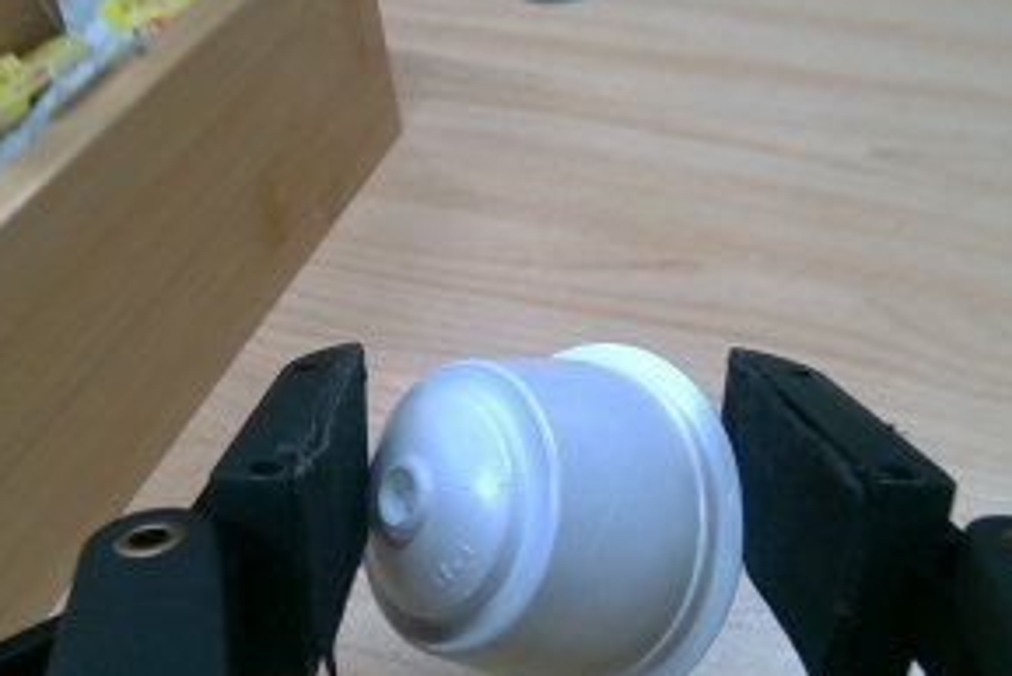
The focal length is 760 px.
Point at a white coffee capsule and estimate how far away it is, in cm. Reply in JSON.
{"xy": [551, 558], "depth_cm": 7.9}
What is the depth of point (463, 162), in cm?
24.7
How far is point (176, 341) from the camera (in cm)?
18.5
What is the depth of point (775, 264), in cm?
20.9
